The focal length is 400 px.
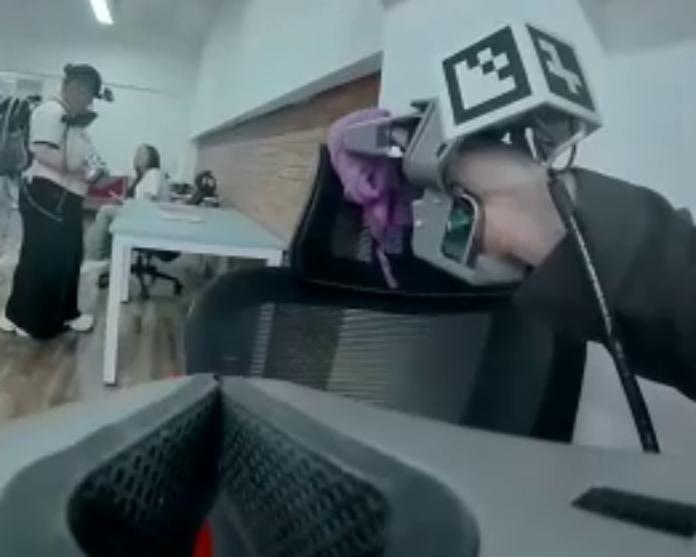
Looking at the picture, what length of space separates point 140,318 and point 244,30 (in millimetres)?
2156

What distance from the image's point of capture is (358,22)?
106.4 cm

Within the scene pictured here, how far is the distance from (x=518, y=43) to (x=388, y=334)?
12.98 inches

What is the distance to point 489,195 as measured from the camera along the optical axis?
26.0 cm

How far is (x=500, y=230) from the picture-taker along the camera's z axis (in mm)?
263

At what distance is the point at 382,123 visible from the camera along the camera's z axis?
314 millimetres

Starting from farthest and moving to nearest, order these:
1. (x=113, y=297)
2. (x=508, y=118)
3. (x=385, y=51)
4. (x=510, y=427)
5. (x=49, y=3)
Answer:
(x=49, y=3)
(x=113, y=297)
(x=385, y=51)
(x=510, y=427)
(x=508, y=118)

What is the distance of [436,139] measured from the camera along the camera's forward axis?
257mm

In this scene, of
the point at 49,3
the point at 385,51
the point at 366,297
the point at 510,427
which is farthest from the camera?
the point at 49,3

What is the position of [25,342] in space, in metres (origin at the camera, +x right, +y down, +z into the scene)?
(-1.664, 0.438, 1.728)

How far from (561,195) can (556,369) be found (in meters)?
0.43

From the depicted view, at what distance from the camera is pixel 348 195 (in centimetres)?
37.3

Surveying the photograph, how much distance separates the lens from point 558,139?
9.48 inches

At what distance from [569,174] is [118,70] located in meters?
4.96

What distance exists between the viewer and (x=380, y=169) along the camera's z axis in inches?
13.76

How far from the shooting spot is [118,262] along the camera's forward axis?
5.055ft

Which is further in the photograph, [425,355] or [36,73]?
[36,73]

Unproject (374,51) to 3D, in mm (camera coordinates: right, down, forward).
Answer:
(100, -593, 992)

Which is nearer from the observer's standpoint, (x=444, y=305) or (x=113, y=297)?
(x=444, y=305)

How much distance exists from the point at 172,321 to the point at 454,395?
7.870 feet

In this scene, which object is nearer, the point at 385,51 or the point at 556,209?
the point at 556,209

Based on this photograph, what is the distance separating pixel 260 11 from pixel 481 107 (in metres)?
2.43

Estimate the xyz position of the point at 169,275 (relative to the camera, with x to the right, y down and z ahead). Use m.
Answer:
(-1.406, 0.019, 3.033)
